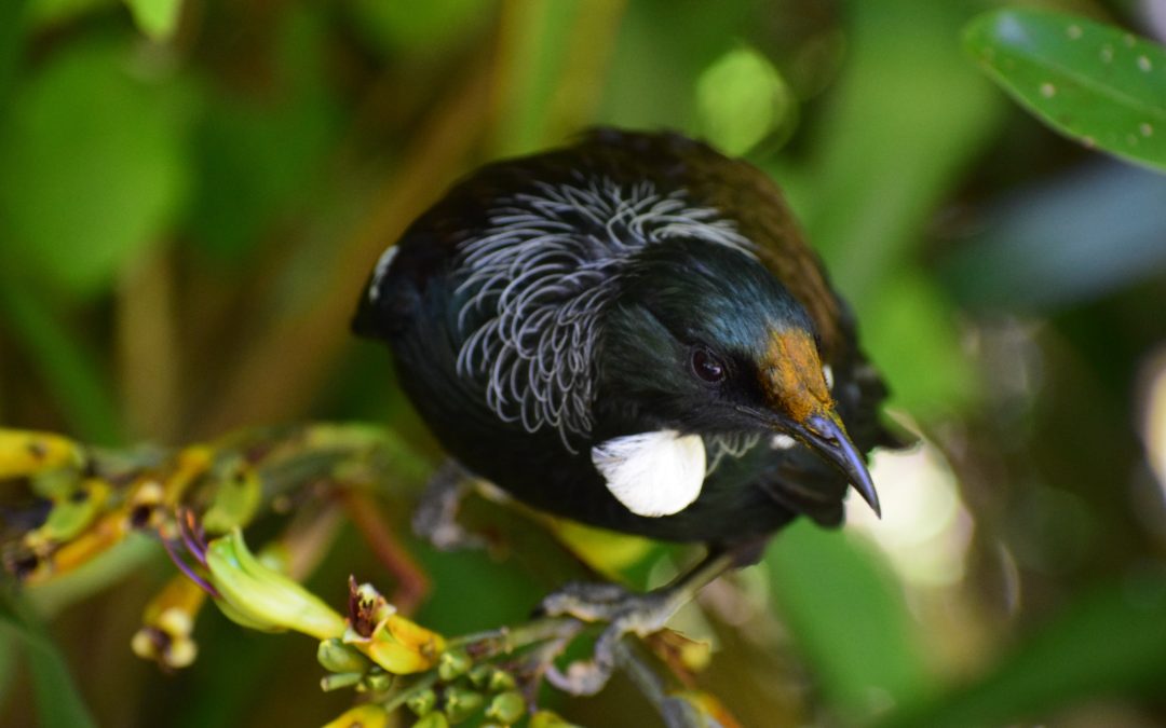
- Range to the yellow-green flower bud at (265, 593) in centimeters? A rough figure will do. Number only.
= 33
- Does a 6 cm opening suffice to grasp the tui bird across its width? Yes or no?
= No.
- Judging by the image, how wide do you think the yellow-green flower bud at (265, 593) is in centimeters? A rough figure will do. Number only.
= 1
- Depth of the tui bird from the viewer in centimeters? A rough figure will do. Number only.
= 36
- What's the 3D distance the yellow-green flower bud at (265, 593) to the tui bird at (633, 352) in centimeters? A rough figure will do. Number only.
= 8
